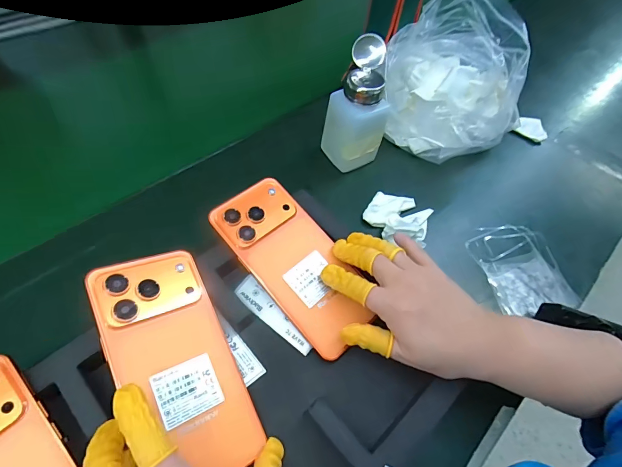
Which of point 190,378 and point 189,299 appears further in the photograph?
point 189,299

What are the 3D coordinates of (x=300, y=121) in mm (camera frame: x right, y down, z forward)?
(-13, -135, 420)

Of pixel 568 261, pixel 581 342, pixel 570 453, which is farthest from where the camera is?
pixel 568 261

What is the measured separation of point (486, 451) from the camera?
267 mm

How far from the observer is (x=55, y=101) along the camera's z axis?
3.969 ft

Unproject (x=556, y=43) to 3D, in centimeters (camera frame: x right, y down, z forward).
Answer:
(50.9, -39.3, 71.6)

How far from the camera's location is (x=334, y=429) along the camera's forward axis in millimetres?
239

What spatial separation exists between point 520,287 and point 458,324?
153 mm

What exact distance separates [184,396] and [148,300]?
0.07 metres

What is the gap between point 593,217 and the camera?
0.40 meters

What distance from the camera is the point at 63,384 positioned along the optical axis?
238 mm

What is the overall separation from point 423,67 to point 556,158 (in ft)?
0.70

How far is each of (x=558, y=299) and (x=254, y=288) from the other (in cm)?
29.7

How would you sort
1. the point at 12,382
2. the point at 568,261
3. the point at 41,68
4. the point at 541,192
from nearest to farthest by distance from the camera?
the point at 12,382, the point at 568,261, the point at 541,192, the point at 41,68

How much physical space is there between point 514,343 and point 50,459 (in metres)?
0.31

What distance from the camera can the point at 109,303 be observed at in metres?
0.24

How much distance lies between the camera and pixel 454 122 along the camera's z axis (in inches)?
15.27

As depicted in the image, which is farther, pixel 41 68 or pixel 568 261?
pixel 41 68

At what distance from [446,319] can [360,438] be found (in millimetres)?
113

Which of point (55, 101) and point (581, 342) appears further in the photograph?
point (55, 101)

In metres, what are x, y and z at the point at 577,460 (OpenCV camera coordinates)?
(0.226, 0.192, 0.293)

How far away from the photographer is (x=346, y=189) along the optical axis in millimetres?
393

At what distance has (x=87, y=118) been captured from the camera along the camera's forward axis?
4.208ft
